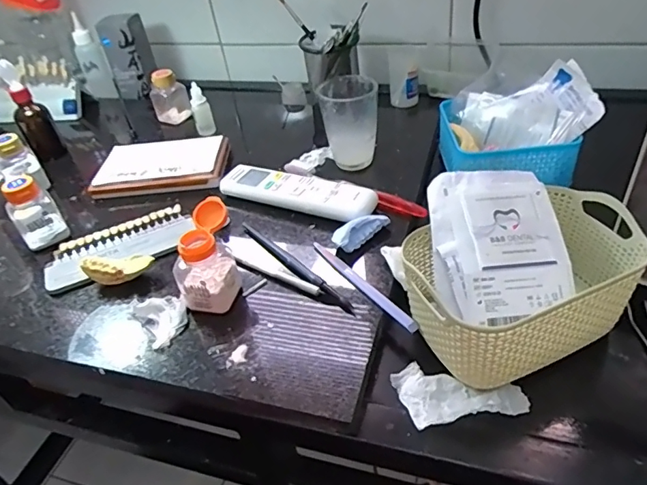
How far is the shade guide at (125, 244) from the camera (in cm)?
50.9
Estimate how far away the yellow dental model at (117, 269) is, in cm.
46.6
